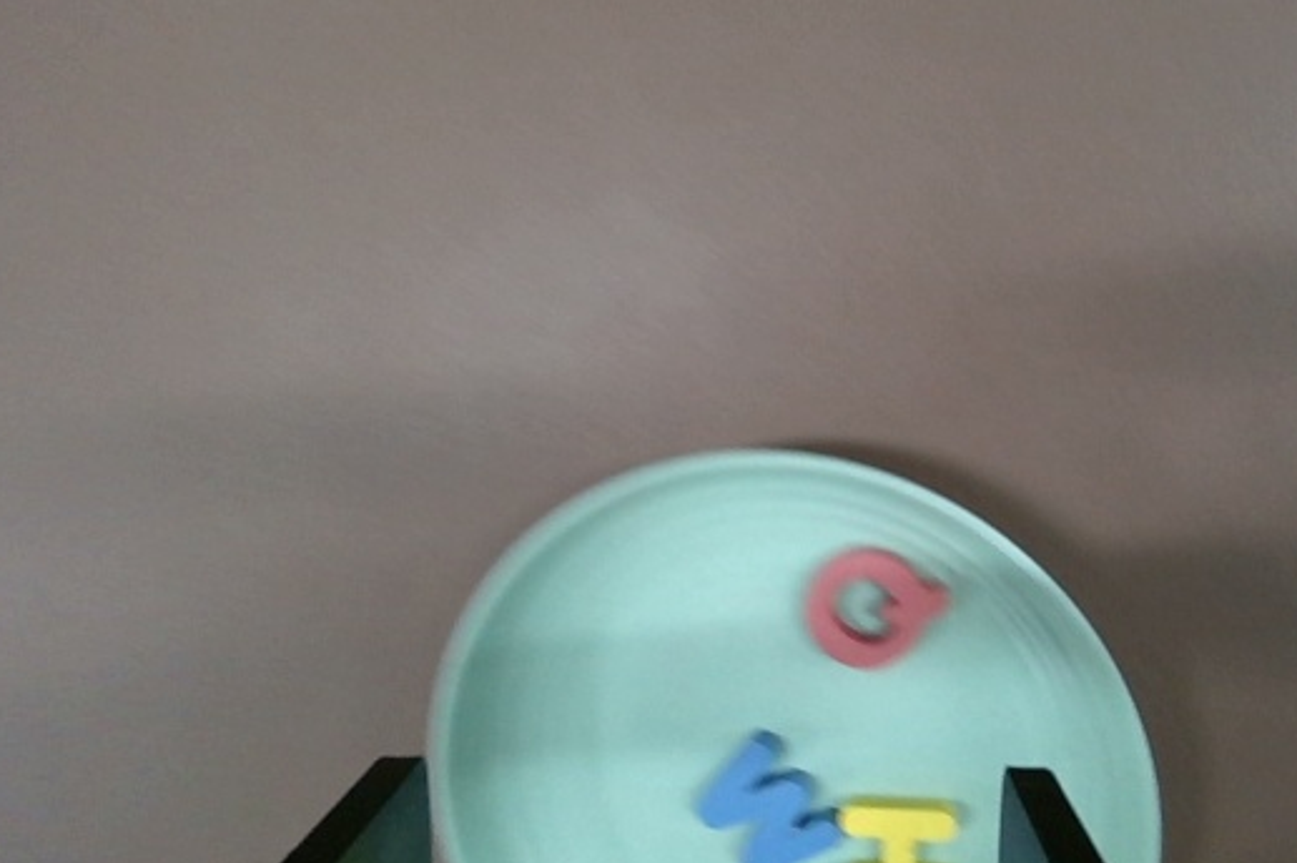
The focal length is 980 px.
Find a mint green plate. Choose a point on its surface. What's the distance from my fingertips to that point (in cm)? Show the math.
Where the fingertips would meet: pixel (717, 814), depth ≈ 16.4 cm
Mint green plate: pixel (633, 638), depth ≈ 28.7 cm
Ahead = object depth − fingertip depth = 28.7 − 16.4 = 12.3 cm
Right of the fingertips ≈ -3.2 cm
Down from the fingertips ≈ -0.6 cm
Total distance = √(ahead² + right² + down²) = √(12.3² + (-3.2)² + (-0.6)²) = 12.7 cm
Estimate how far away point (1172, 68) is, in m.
0.240
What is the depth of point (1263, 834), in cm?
26.4
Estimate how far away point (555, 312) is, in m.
0.282
